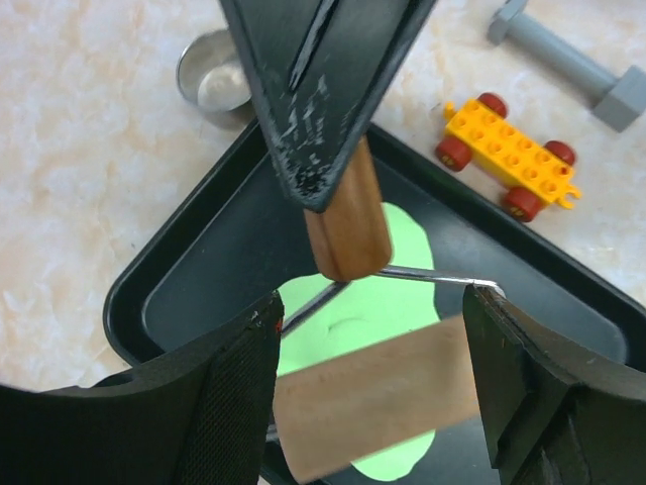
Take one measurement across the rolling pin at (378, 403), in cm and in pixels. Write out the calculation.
Physical size ≈ 3.4 cm
Edges: (360, 350), (392, 443)
Size in pixels = √((392 − 360)² + (443 − 350)²) = 98 px
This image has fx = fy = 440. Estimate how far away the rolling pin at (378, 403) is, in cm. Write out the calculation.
Distance = focal length × physical size / size in pixels = 440 × 3.4 / 98 = 15.3 cm
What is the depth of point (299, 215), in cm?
34.0
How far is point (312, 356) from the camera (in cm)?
31.3
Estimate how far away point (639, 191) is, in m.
0.342
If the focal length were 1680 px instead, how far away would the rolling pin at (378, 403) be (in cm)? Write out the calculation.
Distance = focal length × physical size / size in pixels = 1680 × 3.4 / 98 = 58.3 cm
